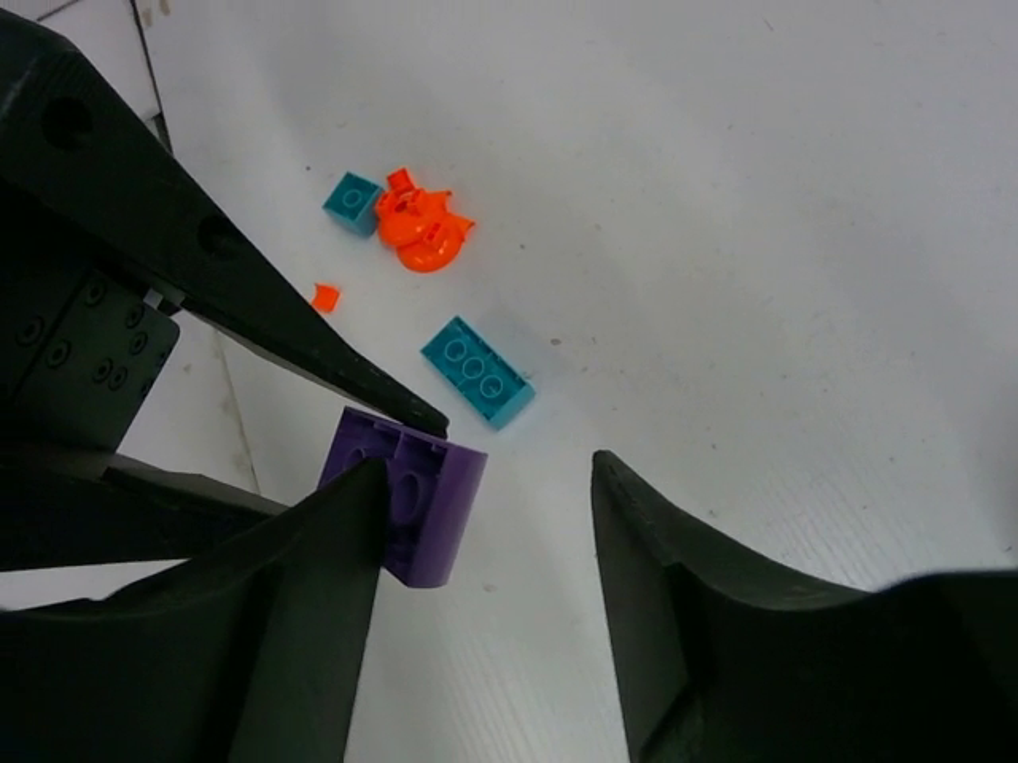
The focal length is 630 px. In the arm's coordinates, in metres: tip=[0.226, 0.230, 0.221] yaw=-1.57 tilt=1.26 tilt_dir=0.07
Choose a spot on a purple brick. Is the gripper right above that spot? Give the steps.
Purple brick: at (436, 472)
Where the gripper would land: (490, 467)
Offset right in the picture ~ -0.012 m
Offset up in the picture ~ -0.001 m
Picture right, in the arm's axes = (cos(yaw), sin(yaw)) = (cos(-1.57), sin(-1.57)) = (0.001, -1.000)
Picture up, in the arm's axes = (-sin(yaw), cos(yaw)) = (1.000, 0.001)
Move = offset right * picture right + offset up * picture up = -0.012 * (0.001, -1.000) + (-0.001) * (1.000, 0.001) = (-0.001, 0.012) m
Goal = tip + move = (0.226, 0.230) + (-0.001, 0.012) = (0.225, 0.242) m
Distance to move = sqrt((-0.001)**2 + 0.012**2) = 0.012 m
Lined up (within 0.02 m)? 0.012 < 0.02, so yes
